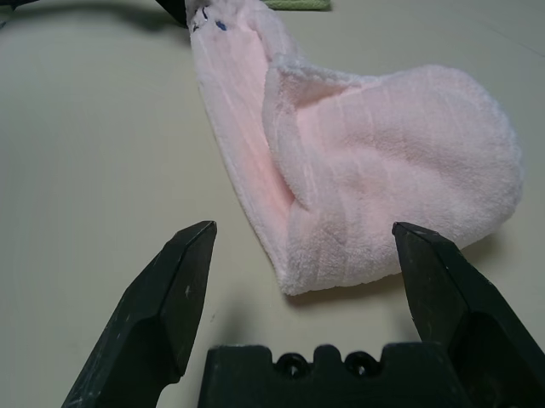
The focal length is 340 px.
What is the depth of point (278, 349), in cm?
13.6
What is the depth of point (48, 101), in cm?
23.9
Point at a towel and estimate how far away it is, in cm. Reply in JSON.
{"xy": [335, 156], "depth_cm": 16.8}
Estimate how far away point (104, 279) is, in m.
0.150
